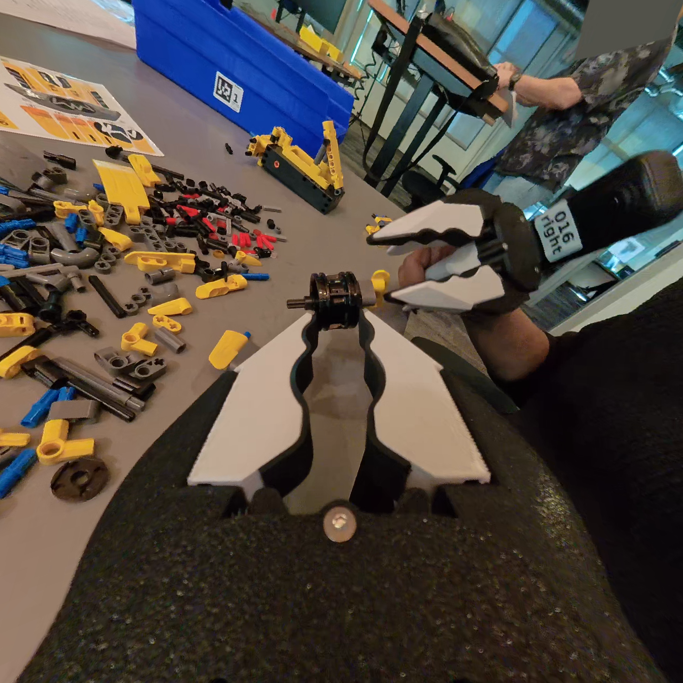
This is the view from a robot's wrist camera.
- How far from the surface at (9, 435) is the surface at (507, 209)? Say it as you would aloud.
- thirty-one centimetres
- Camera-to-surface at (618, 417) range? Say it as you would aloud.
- nineteen centimetres
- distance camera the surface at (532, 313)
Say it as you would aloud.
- three hundred forty-two centimetres
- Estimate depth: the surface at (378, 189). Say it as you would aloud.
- three hundred twelve centimetres
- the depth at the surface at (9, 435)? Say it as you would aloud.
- ten centimetres
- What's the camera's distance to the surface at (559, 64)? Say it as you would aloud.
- four hundred twenty-six centimetres
